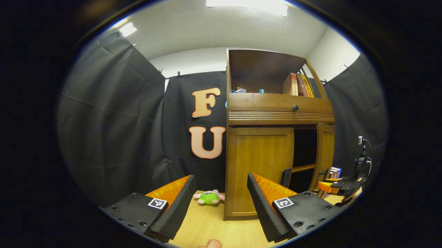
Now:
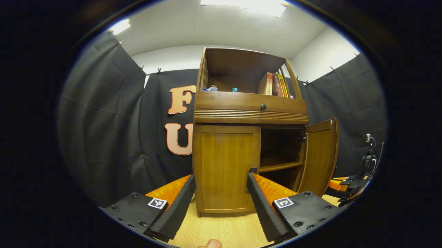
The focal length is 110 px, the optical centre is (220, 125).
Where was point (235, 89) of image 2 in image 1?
[262, 91]
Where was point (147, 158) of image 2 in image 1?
[170, 162]
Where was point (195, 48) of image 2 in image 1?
[213, 50]
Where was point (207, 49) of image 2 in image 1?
[230, 51]
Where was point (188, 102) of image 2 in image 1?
[212, 105]
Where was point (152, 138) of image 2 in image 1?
[176, 142]
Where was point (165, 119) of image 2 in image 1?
[189, 122]
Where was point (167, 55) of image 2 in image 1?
[184, 59]
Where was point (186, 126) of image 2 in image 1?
[212, 129]
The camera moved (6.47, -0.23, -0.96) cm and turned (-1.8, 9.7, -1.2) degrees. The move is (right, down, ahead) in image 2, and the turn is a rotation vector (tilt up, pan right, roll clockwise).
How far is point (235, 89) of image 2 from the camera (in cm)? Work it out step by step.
Match in image 1: (262, 91)
Lens distortion: too large to triangulate
Depth ~ 70.0 cm
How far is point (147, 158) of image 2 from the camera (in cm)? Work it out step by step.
Match in image 1: (170, 162)
Lens distortion: too large to triangulate
Depth ~ 80.5 cm
